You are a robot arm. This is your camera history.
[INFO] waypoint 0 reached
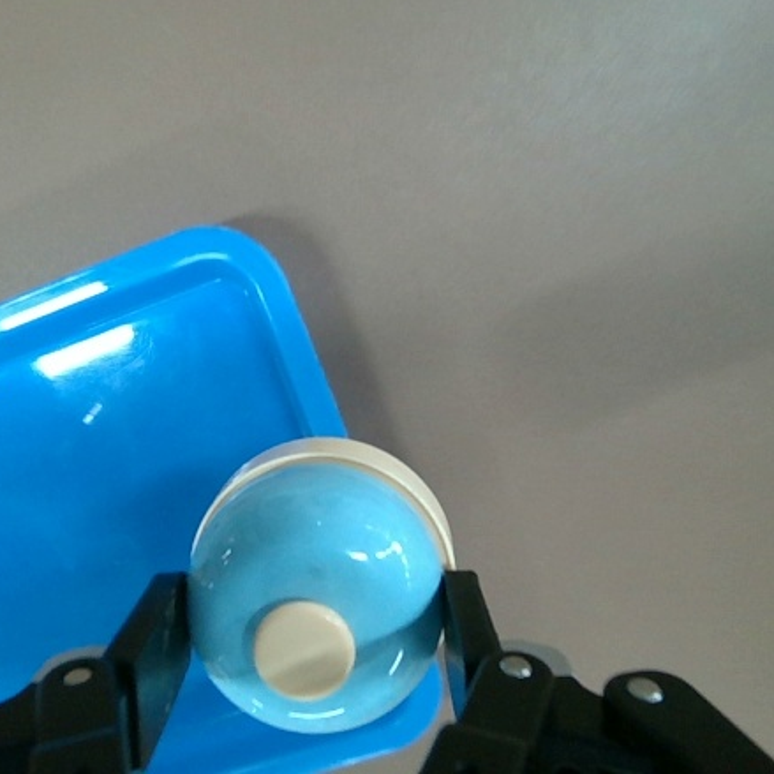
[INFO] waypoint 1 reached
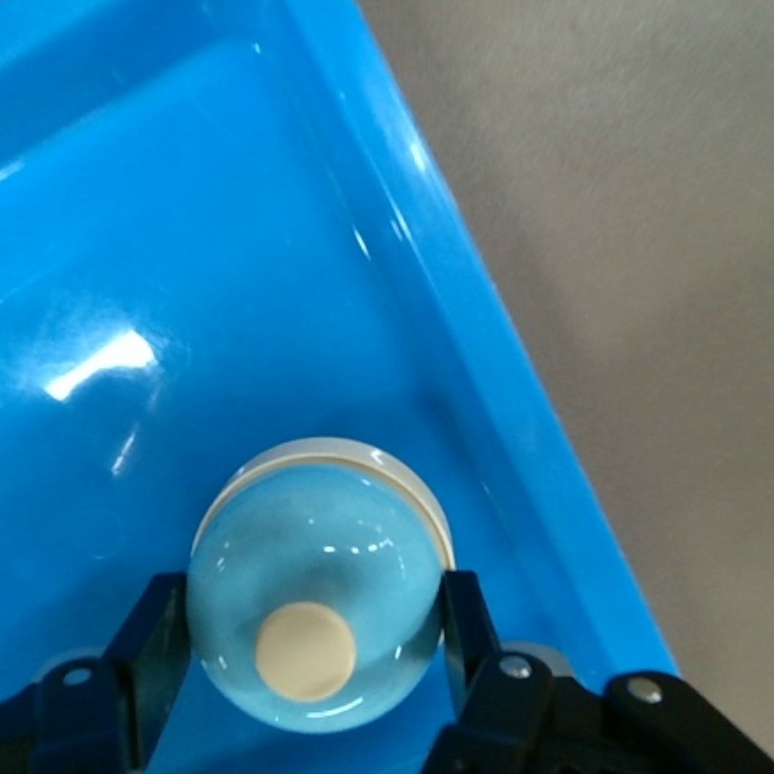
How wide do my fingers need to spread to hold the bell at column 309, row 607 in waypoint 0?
Around 0.052 m
